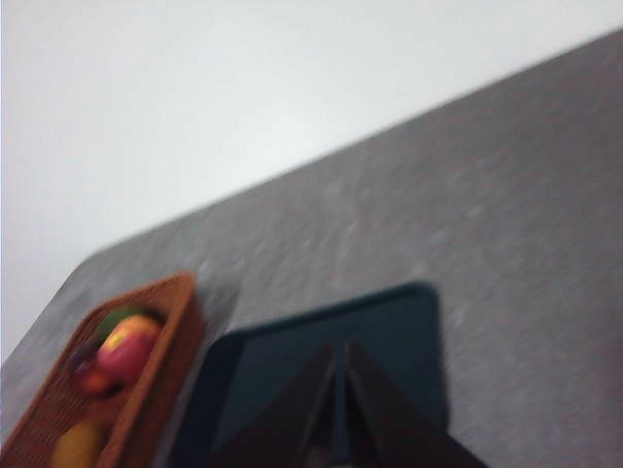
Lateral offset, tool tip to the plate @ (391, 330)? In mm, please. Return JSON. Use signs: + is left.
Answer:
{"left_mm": -48}
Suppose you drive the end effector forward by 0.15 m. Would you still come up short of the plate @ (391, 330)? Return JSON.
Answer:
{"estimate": true}
